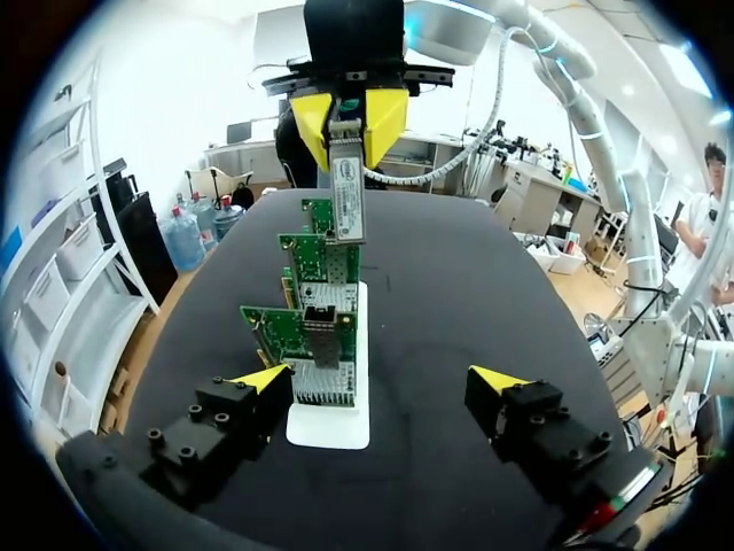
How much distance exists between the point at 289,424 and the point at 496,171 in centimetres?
242.6

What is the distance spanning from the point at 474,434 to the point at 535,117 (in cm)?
348.4

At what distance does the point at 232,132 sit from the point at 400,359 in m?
2.835

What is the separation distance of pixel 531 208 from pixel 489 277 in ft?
5.692

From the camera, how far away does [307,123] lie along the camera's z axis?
9.0cm

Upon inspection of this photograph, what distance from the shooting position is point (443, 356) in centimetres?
27.4

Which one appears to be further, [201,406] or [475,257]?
[475,257]

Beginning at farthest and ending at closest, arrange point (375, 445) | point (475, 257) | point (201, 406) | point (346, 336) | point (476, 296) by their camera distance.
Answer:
point (475, 257)
point (476, 296)
point (375, 445)
point (346, 336)
point (201, 406)

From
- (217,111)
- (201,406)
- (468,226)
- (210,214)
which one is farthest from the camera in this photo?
(217,111)

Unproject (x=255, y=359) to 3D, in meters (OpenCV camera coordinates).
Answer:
(-0.145, 0.093, 0.248)

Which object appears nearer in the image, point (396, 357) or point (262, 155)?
point (396, 357)

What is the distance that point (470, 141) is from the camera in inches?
86.64

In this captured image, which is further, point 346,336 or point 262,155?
point 262,155

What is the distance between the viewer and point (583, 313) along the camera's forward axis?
1407 mm

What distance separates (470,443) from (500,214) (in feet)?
6.955

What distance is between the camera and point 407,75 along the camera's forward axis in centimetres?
12.8

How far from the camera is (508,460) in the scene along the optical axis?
0.181ft

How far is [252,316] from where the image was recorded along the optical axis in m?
0.121

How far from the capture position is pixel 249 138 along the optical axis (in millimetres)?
2051

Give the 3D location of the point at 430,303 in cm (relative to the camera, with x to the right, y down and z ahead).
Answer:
(7.5, 3.3, 34.3)

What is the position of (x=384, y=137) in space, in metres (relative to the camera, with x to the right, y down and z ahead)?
(0.003, -0.065, 0.095)

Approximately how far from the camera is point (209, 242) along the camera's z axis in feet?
5.223

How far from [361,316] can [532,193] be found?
191.4 cm
